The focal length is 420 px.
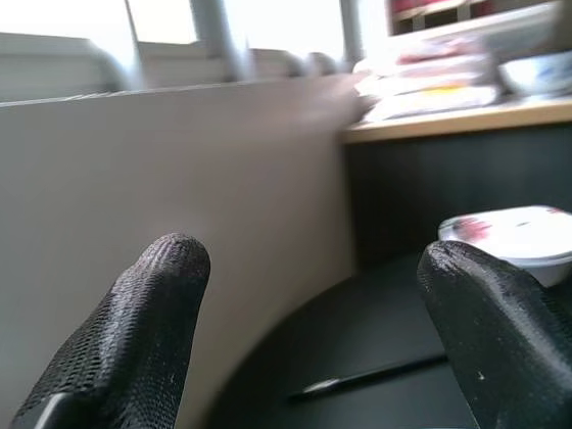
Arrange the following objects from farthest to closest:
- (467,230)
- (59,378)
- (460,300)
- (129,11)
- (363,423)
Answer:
(467,230) → (129,11) → (363,423) → (460,300) → (59,378)

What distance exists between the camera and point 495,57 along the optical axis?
0.78 m

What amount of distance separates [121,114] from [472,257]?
260mm

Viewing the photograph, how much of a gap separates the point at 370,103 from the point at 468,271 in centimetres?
71.8

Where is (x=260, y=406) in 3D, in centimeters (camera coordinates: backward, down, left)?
(-33.3, 15.5, 2.0)

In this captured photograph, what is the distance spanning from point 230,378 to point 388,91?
0.56 m

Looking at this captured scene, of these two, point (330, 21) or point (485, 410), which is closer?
point (485, 410)

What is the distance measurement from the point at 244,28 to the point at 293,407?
1.470 feet

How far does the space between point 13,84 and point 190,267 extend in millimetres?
297

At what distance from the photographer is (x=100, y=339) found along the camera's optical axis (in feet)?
0.20

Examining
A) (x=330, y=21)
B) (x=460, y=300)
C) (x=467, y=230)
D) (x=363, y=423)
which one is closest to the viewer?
(x=460, y=300)

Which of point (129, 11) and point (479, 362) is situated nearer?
point (479, 362)

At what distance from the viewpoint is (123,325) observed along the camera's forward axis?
65 millimetres

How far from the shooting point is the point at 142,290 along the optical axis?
73 mm

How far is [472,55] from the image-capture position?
65.4 centimetres

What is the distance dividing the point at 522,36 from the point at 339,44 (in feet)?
1.14

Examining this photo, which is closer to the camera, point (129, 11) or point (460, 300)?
point (460, 300)

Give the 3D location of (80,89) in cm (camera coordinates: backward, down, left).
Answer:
(-34.7, -10.6, 17.4)

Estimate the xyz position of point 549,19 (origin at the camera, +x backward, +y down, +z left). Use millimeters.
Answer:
(-749, -360, -486)

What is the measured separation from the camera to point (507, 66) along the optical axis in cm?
61.9

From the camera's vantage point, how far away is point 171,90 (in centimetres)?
32.3

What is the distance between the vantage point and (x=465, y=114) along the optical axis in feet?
1.93

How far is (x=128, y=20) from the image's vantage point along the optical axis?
0.35 meters
